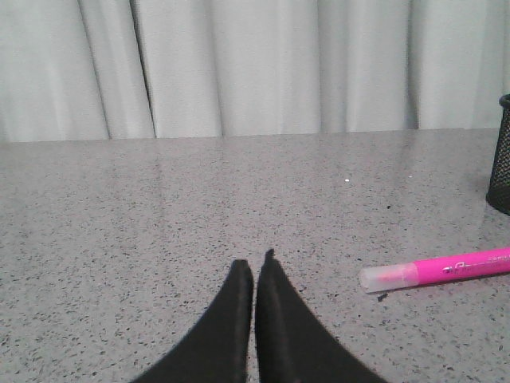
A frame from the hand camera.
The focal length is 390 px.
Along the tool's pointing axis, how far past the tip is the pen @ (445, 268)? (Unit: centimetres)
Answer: The remaining forward travel before the fingers are even with the pen @ (445, 268) is 12.6 centimetres.
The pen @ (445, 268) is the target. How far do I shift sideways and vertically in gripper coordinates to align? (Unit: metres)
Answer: To center the pen @ (445, 268) on the tool axis, the gripper moves 0.128 metres to the right and 0.078 metres down.
